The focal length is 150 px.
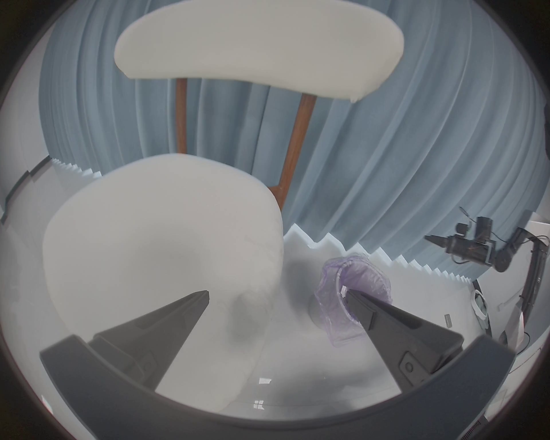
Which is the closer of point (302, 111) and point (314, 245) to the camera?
point (302, 111)

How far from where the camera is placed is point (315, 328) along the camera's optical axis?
497 millimetres

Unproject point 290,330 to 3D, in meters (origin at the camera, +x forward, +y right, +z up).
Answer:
(0.477, 0.060, -0.411)

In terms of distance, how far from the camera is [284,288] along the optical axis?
1.950 ft

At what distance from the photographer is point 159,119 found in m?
0.379

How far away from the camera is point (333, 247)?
80.5cm

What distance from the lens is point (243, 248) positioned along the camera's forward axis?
17.2 cm

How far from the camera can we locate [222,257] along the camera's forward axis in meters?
0.158

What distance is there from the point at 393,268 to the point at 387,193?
23.86 inches

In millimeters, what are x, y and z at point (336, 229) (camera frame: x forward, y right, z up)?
(788, 343, -52)

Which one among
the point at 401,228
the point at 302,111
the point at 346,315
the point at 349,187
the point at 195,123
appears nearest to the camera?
the point at 302,111

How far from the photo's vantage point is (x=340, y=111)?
1.228ft

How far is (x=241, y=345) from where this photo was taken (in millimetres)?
105

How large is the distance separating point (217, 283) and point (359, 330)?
1.356 ft

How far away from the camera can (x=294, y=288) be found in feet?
1.971

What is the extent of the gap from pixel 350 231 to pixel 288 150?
0.598 m

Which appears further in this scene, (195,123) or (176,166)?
(195,123)

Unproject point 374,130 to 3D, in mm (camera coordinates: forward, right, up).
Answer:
(383, 326, 293)

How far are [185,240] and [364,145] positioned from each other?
0.566 m

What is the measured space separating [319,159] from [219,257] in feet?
1.516

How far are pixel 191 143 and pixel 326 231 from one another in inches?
27.72

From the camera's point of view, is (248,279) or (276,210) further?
(276,210)

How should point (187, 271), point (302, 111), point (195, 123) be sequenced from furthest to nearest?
point (195, 123)
point (302, 111)
point (187, 271)
